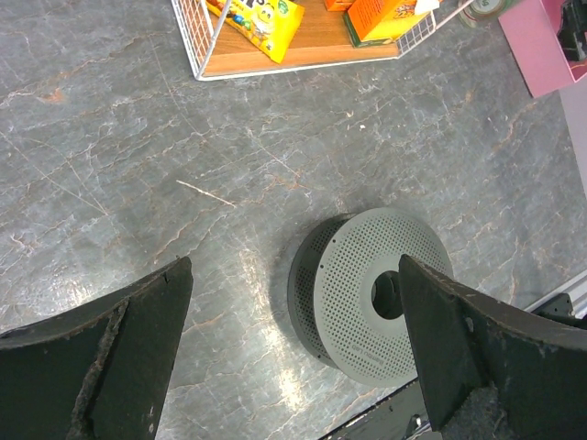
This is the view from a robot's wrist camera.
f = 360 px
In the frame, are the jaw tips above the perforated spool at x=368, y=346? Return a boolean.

True.

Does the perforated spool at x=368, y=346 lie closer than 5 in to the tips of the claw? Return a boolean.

false

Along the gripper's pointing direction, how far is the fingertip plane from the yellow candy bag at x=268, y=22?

34.4 cm along the approach axis.

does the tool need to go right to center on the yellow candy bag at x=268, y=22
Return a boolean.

false

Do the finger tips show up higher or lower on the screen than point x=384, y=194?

The finger tips are lower in the photo.

